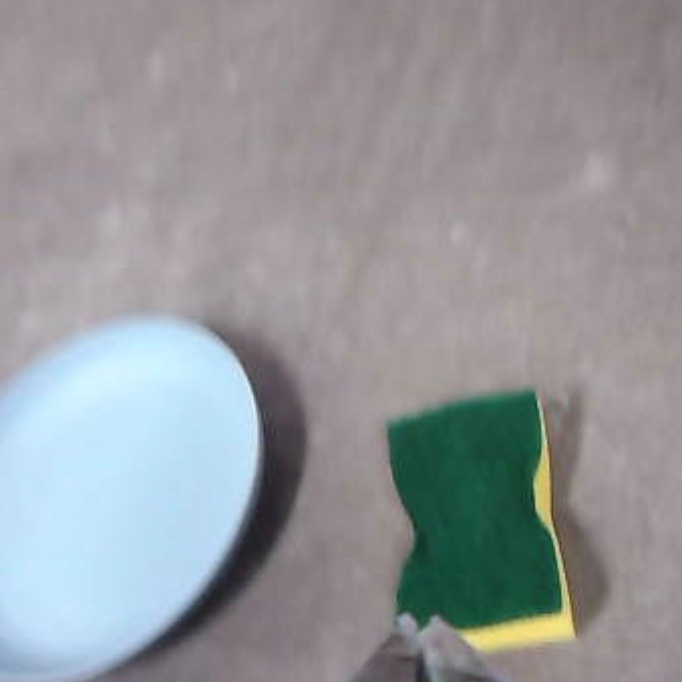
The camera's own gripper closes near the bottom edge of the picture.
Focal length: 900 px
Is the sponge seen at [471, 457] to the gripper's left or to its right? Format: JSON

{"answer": "right"}

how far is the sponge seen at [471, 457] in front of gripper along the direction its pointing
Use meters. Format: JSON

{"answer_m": 0.232}

